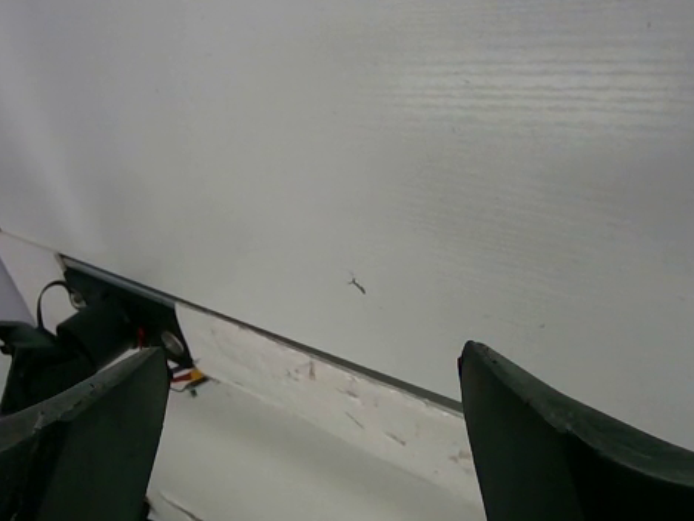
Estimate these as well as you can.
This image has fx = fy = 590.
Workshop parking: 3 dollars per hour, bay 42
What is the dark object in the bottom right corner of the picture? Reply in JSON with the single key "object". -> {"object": "gripper finger"}
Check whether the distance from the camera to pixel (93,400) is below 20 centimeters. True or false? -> True
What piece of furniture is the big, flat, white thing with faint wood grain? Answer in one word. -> Table
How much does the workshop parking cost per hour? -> 3 dollars per hour
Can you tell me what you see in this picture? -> I see a pale surface with faint wood grain and a chipped edge, two dark gripper fingers at the bottom, and some black equipment with a cable on the left.
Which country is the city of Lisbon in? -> Lisbon is in Portugal.
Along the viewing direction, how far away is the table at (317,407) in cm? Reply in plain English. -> Along the camera's viewing axis, the table at (317,407) is 47.0 centimeters out.
